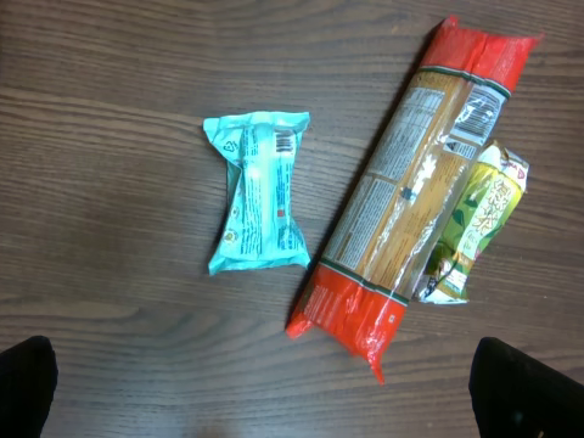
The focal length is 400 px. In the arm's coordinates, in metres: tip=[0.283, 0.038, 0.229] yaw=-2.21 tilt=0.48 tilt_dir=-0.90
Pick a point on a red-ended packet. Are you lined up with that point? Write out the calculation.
Red-ended packet: at (368, 271)
Where the gripper would land: (219, 264)
Error right in the image ≈ 0.110 m
Error up in the image ≈ -0.004 m
Image right, in the arm's axes = (cos(yaw), sin(yaw)) = (cos(-2.21), sin(-2.21)) = (-0.597, -0.803)
Image up, in the arm's axes = (-sin(yaw), cos(yaw)) = (0.803, -0.597)
Move = error right × image right + error up × image up = 0.110 × (-0.597, -0.803) + (-0.004) × (0.803, -0.597) = (-0.069, -0.086) m
Target = tip + move = (0.283, 0.038) + (-0.069, -0.086) = (0.214, -0.048) m
Distance to move = √((-0.069)² + (-0.086)²) = 0.110 m
Lined up (within 0.02 m)? 0.110 ≥ 0.02, so no
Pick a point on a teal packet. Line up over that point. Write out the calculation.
Teal packet: at (257, 138)
Where the gripper would land: (219, 264)
Error right in the image ≈ 0.028 m
Error up in the image ≈ 0.097 m
Image right, in the arm's axes = (cos(yaw), sin(yaw)) = (cos(-2.21), sin(-2.21)) = (-0.597, -0.803)
Image up, in the arm's axes = (-sin(yaw), cos(yaw)) = (0.803, -0.597)
Move = error right × image right + error up × image up = 0.028 × (-0.597, -0.803) + 0.097 × (0.803, -0.597) = (0.061, -0.080) m
Target = tip + move = (0.283, 0.038) + (0.061, -0.080) = (0.344, -0.042) m
Distance to move = √(0.061² + (-0.080)²) = 0.101 m
Already lined up (within 0.02 m)? 0.101 ≥ 0.02, so no
